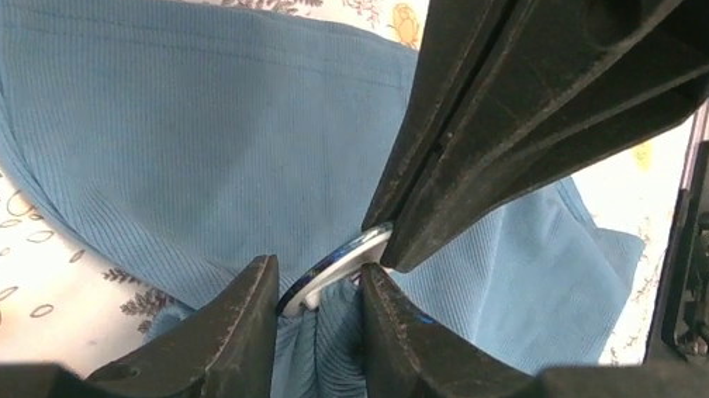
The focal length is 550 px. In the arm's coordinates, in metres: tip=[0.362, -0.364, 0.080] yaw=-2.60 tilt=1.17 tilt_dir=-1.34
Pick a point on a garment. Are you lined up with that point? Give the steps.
Garment: at (190, 139)
Going straight down, the gripper lands at: (223, 279)
Offset right in the picture ≈ -0.016 m
Offset up in the picture ≈ 0.048 m
Picture right, in the arm's axes = (cos(yaw), sin(yaw)) = (cos(-2.60), sin(-2.60)) = (-0.857, -0.516)
Picture up, in the arm's axes = (-sin(yaw), cos(yaw)) = (0.516, -0.857)
Move = offset right * picture right + offset up * picture up = -0.016 * (-0.857, -0.516) + 0.048 * (0.516, -0.857) = (0.038, -0.033) m
Target = tip + move = (0.362, -0.364) + (0.038, -0.033) = (0.400, -0.397) m
Distance to move = sqrt(0.038^2 + (-0.033)^2) = 0.050 m
Lined up (within 0.02 m)? 0.050 >= 0.02, so no
